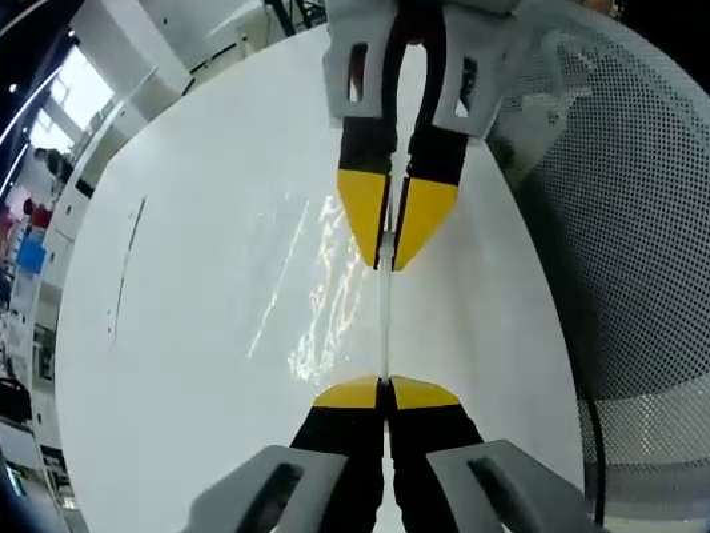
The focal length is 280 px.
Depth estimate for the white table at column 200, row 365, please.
around 26.2 cm

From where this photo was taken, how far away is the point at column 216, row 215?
around 33.8 cm

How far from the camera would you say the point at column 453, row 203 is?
around 12.8 cm

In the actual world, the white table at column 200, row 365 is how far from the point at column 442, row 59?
around 33.2 cm

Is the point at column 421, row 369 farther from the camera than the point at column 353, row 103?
yes

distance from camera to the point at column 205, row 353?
around 26.5 cm

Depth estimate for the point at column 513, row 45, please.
around 8.1 cm

